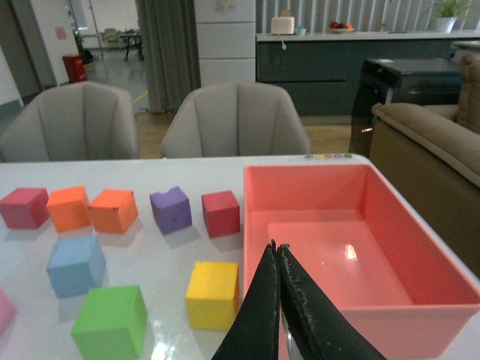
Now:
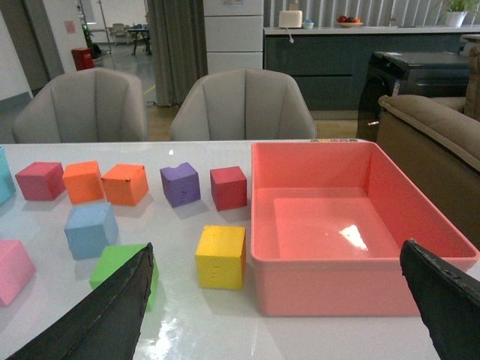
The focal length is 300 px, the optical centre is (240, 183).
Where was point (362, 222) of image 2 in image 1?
[359, 249]
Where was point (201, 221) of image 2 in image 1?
[192, 250]
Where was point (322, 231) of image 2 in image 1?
[318, 260]
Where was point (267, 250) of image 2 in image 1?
hidden
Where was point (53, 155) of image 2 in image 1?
[39, 177]
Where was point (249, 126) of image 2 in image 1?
[242, 141]
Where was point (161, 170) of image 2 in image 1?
[151, 196]
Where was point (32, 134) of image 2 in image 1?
[19, 151]
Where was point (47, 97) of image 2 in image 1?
[34, 113]
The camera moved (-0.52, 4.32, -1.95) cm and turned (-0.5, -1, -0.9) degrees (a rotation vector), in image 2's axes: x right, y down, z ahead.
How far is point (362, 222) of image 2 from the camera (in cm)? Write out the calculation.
Match in image 1: (359, 249)
Lens distortion: small
Without the rotation = (359, 249) rotated by (0.5, 1, 0.9) degrees = (364, 249)
Parallax in y = 249 - 222 = 27 px
Pixels from centre = 249 - 183 = 66 px
Depth = (focal length · move down - pixels from centre · move ahead) / parallax = (300 · 4.32 - 66 · (-1.95)) / 27 = (1296 - (-128.7)) / 27 = 1424.7 / 27 = 52.8 cm
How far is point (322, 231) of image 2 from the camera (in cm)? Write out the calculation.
Match in image 1: (318, 260)
Lens distortion: small
Without the rotation = (318, 260) rotated by (0.5, 1, 0.9) degrees = (322, 259)
Parallax in y = 259 - 231 = 28 px
Pixels from centre = 259 - 183 = 76 px
Depth = (focal length · move down - pixels from centre · move ahead) / parallax = (300 · 4.32 - 76 · (-1.95)) / 28 = (1296 - (-148.2)) / 28 = 1444.2 / 28 = 51.6 cm
